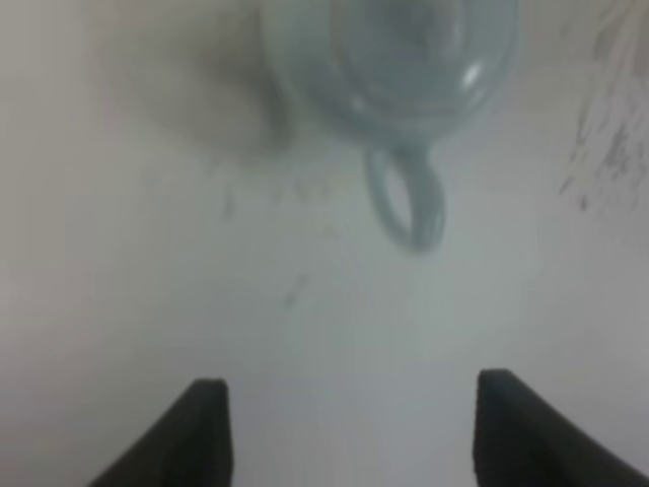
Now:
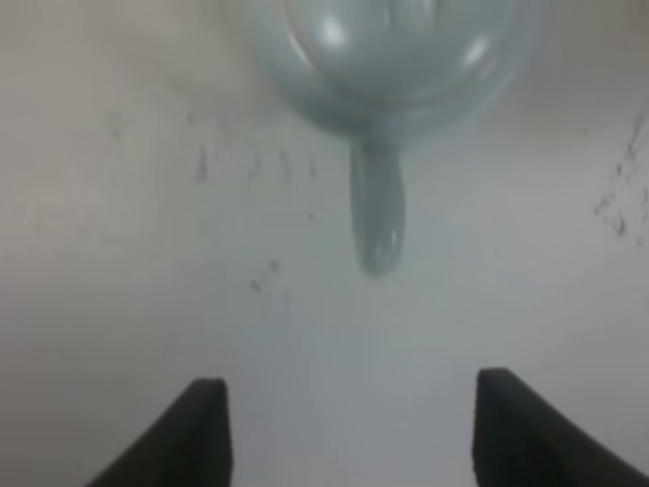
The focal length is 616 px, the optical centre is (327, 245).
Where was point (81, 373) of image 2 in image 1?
[128, 411]
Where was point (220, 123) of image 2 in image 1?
[232, 156]
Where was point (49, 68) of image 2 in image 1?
[73, 128]
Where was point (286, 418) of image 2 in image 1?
[322, 418]
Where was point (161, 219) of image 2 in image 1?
[189, 251]
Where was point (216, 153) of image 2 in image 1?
[231, 183]
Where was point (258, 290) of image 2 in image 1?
[282, 302]
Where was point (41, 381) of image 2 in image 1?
[90, 427]
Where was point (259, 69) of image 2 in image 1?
[260, 104]
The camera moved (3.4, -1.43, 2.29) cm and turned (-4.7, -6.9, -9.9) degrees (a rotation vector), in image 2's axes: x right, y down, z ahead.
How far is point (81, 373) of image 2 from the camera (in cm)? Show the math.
Same point in image 1: (128, 411)
Lens distortion: small
Corrected for the turn = (128, 411) rotated by (4.7, 6.9, 9.9) degrees = (190, 325)
Shift in x = 190 - 81 = 109 px
Pixels from centre = 190 - 327 = -137 px
Depth = (focal length * move right - pixels from centre * move ahead) / shift = (616 * 3.4 - (-137) * 2.29) / 109 = (2094.4 - (-313.73)) / 109 = 2408.13 / 109 = 22.1 cm
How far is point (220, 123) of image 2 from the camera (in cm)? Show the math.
Same point in image 1: (232, 156)
Lens distortion: small
Corrected for the turn = (232, 156) rotated by (4.7, 6.9, 9.9) degrees = (327, 96)
Shift in x = 327 - 220 = 107 px
Pixels from centre = 327 - 327 = 0 px
Depth = (focal length * move right - pixels from centre * move ahead) / shift = (616 * 3.4 - 0 * 2.29) / 107 = (2094.4 - 0) / 107 = 2094.4 / 107 = 19.6 cm
